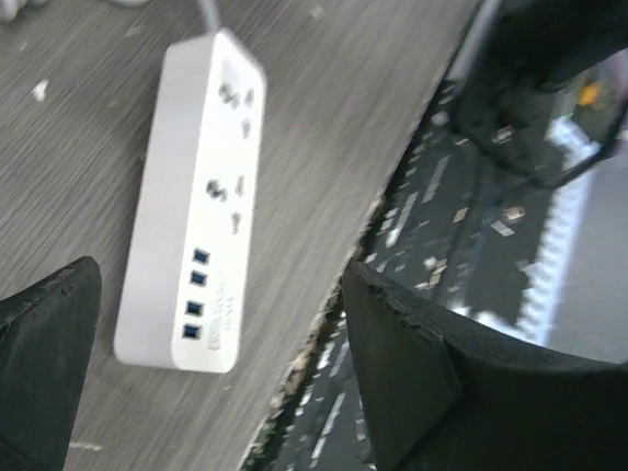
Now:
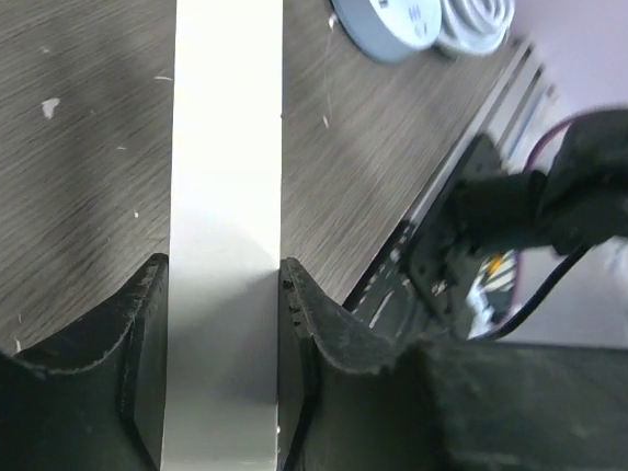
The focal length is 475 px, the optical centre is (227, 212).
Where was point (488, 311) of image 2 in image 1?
[589, 147]
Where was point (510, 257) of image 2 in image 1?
[606, 83]
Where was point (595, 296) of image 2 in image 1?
out of view
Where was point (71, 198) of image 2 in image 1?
[80, 160]
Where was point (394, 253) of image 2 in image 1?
[437, 117]
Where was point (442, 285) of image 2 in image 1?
[506, 132]
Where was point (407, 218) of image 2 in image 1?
[447, 77]
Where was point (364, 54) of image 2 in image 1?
out of view
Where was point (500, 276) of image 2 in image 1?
[597, 104]
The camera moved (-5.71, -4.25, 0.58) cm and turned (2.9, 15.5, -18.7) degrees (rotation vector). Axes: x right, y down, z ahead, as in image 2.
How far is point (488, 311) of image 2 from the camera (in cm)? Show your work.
Match in image 1: (589, 147)
Lens distortion: small
Corrected for the turn = (589, 147) rotated by (-2.9, -15.5, 18.7) degrees = (417, 262)
Disparity in x = 417 − 488 = -71 px
Pixels from centre = 417 − 227 = 190 px
Depth = (focal length × move right − pixels from centre × move ahead) ÷ disparity = (475 × (-5.71) − 190 × 0.58) ÷ (-71) = (-2712.25 − 110.2) ÷ (-71) = -2822.45 ÷ (-71) = 39.8 cm
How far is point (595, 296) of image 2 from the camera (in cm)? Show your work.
Match in image 1: out of view, so can't triangulate
Depth ≈ 55.3 cm
